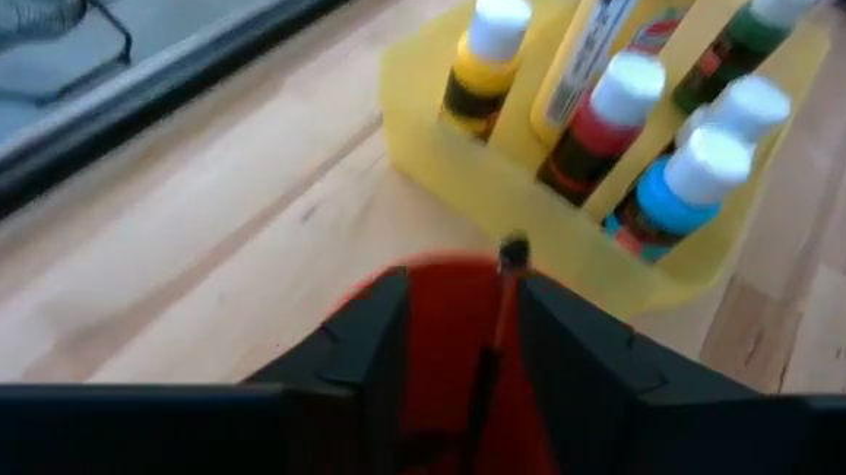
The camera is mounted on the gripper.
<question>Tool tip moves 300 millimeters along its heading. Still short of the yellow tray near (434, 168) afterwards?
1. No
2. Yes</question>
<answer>1.</answer>
